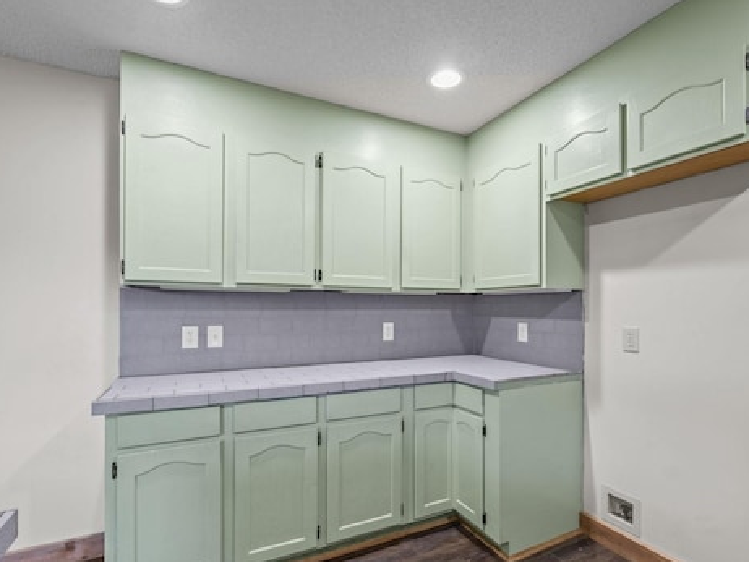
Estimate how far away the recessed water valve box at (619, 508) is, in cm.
216.4
